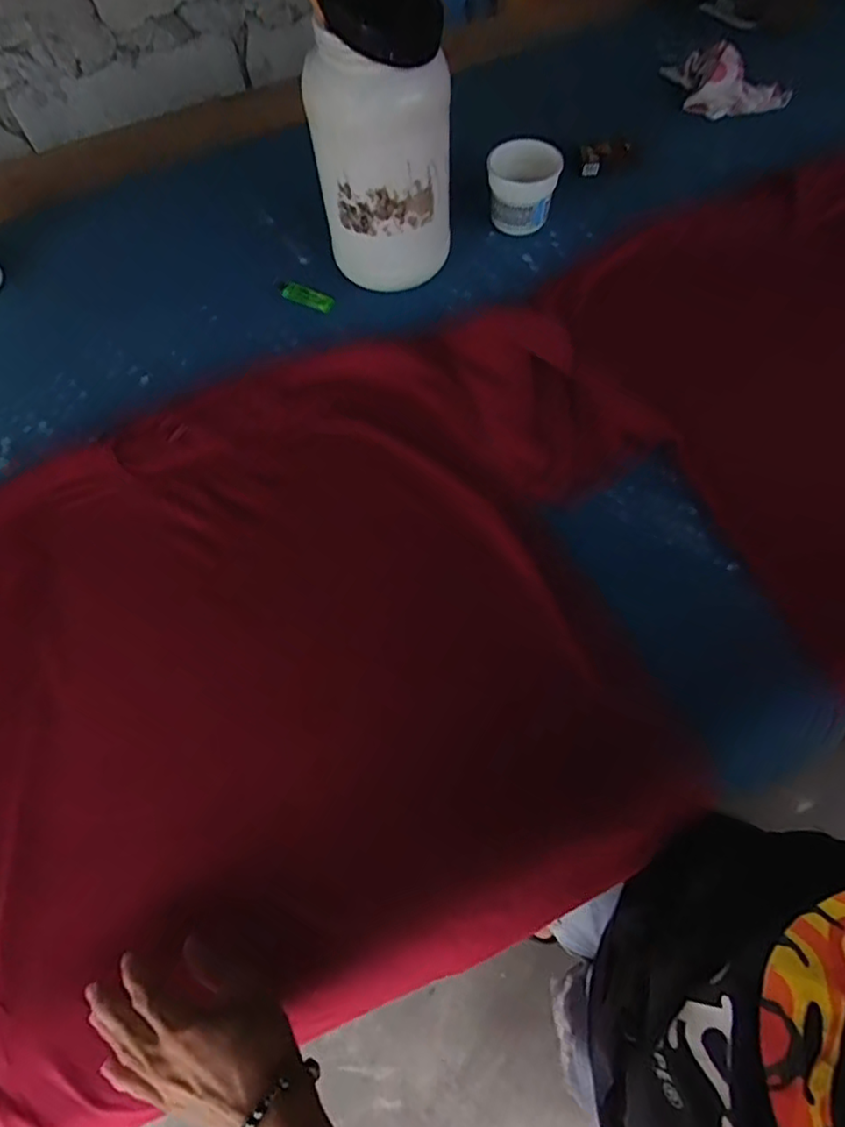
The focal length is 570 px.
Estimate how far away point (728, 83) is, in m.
0.865
